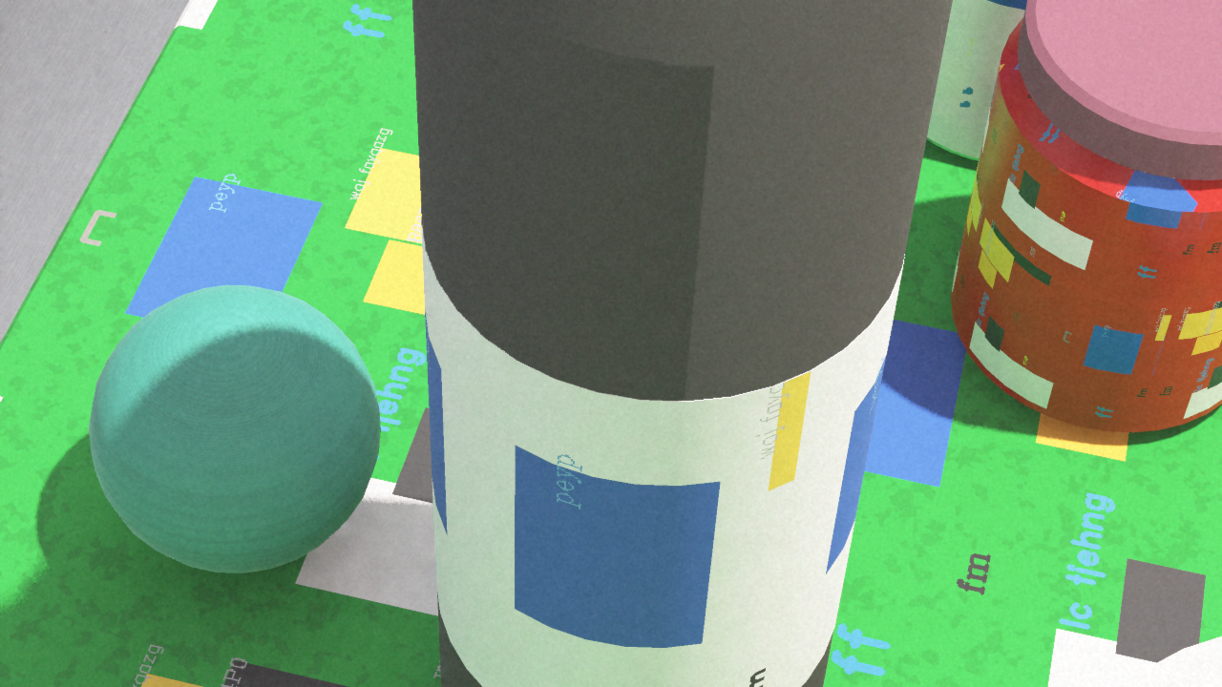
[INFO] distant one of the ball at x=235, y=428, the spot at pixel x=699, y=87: ball at x=235, y=428
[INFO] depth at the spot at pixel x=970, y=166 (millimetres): 655
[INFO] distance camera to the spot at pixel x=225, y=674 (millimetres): 540
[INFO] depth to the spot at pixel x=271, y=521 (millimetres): 520
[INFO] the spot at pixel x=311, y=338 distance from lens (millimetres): 527
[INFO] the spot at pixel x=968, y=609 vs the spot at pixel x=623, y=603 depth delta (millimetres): 115
